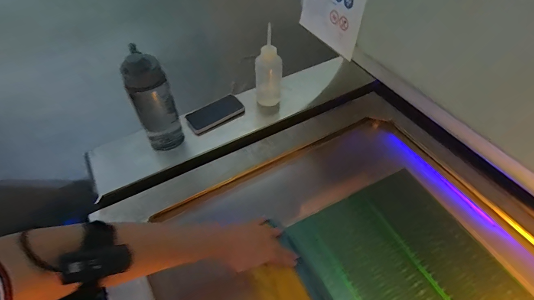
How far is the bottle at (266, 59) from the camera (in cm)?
79.9
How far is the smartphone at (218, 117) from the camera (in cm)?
82.3
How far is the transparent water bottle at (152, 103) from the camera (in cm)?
66.6
